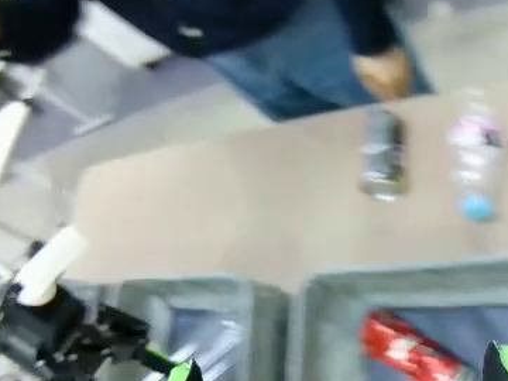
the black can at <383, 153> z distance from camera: 65 cm
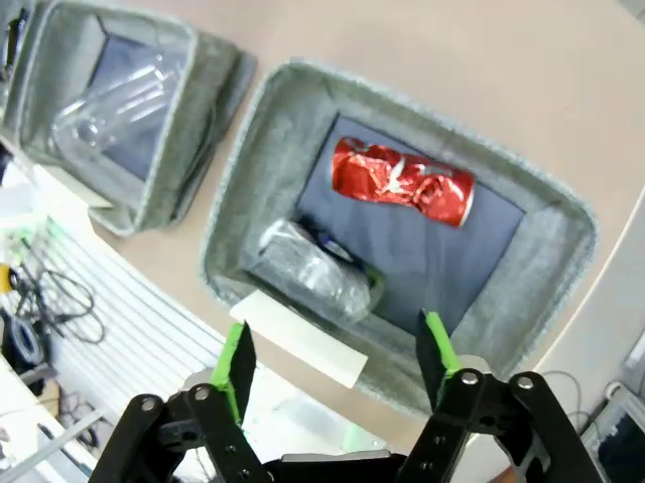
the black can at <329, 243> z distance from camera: 36 cm
